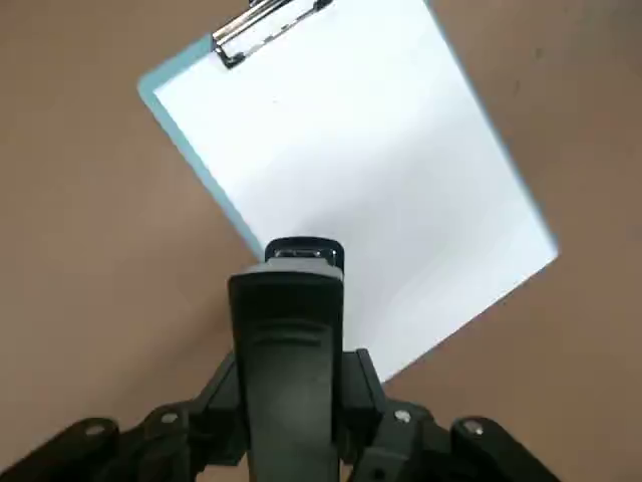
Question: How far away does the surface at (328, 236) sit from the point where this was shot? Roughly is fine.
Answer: around 12in

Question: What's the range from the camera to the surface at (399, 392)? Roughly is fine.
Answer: around 14in

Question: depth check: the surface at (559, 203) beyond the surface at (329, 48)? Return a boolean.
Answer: true

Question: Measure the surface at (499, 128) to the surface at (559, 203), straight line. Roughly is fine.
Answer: around 4in

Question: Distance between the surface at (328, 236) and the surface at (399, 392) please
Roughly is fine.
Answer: around 6in

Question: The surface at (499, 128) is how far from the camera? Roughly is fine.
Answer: around 13in

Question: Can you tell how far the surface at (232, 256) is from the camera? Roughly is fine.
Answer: around 12in

